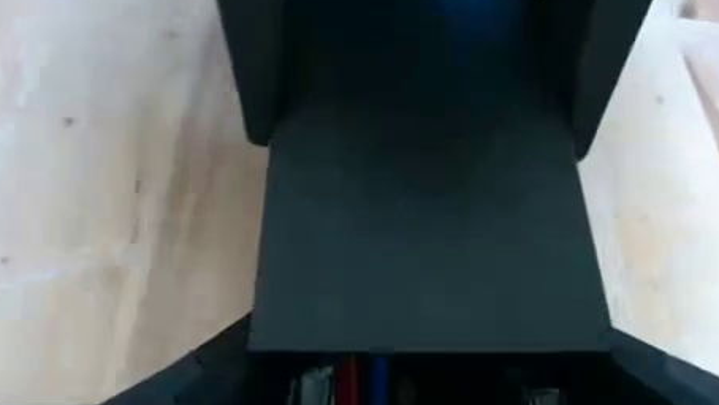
Camera-to-pixel (78, 11) range (m)? Round it.

0.16 m.

If I drew a straight line from pixel (315, 222) to pixel (662, 272), how long would it be (m)? Round it.

0.11 m.

Looking at this photo, what's the depth of pixel (315, 222) (m)? Round it.

0.08 m.

Looking at this photo, what's the depth of pixel (645, 201) (m)? Round it.

0.16 m.

How far off is pixel (102, 105) from whoever took this picture (m)? Round it.

0.14 m.

I want the depth gap: how far behind pixel (271, 260) is pixel (76, 241) (m)? Round it.

0.04 m.

Let me check the distance from pixel (78, 11) to pixel (645, 201). Use m. Round it.

0.18 m.

